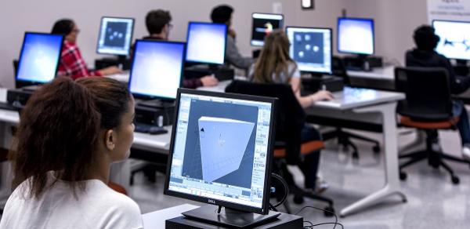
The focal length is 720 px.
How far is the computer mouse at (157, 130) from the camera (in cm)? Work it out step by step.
Edge pixels: (149, 130), (168, 131)
True size: about 10.5 cm
Size in the image = sqrt((168 - 149)^2 + (131 - 130)^2) = 19 px
Depth = focal length * true size / size in the image = 720 * 10.5 / 19 = 397.9 cm
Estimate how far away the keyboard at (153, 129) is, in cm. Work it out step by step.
Edge pixels: (134, 126), (167, 132)
True size: about 18.6 cm
Size in the image = sqrt((167 - 134)^2 + (132 - 126)^2) = 34 px
Depth = focal length * true size / size in the image = 720 * 18.6 / 34 = 393.9 cm
